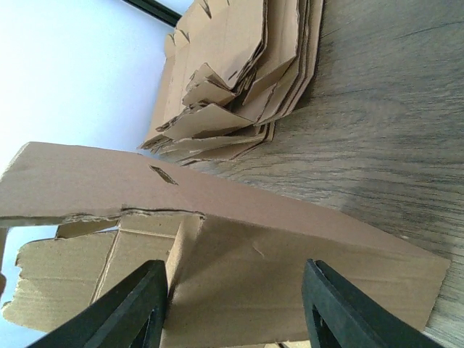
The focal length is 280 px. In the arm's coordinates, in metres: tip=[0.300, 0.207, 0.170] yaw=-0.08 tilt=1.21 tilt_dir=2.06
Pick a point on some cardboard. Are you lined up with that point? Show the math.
Cardboard: at (245, 239)
Where the gripper would land, going straight down: (274, 279)
Gap right in the image ≈ 0.002 m
Gap up in the image ≈ 0.012 m
Image right, in the arm's axes = (cos(yaw), sin(yaw)) = (cos(-0.08), sin(-0.08)) = (0.997, -0.080)
Image up, in the arm's axes = (-sin(yaw), cos(yaw)) = (0.080, 0.997)
Move = gap right × image right + gap up × image up = 0.002 × (0.997, -0.080) + 0.012 × (0.080, 0.997) = (0.003, 0.012) m
Target = tip + move = (0.300, 0.207) + (0.003, 0.012) = (0.303, 0.219) m
Distance to move = √(0.003² + 0.012²) = 0.012 m
Lined up (within 0.02 m)? 0.012 < 0.02, so yes
